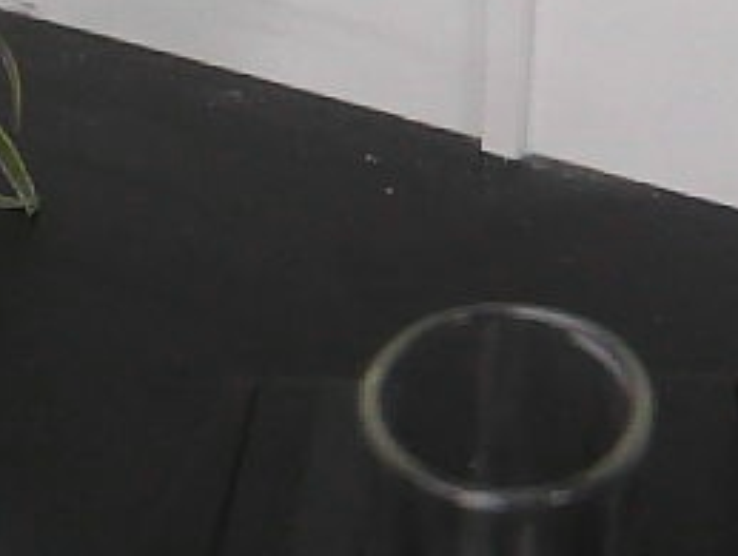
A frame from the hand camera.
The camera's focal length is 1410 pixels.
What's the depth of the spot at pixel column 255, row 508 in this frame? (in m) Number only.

0.099

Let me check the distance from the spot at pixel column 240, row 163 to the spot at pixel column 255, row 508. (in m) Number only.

0.790

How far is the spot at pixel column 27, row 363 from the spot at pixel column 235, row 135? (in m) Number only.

0.244

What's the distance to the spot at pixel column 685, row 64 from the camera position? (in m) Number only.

0.796

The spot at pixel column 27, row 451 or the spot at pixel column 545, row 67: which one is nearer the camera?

spot at pixel column 27, row 451

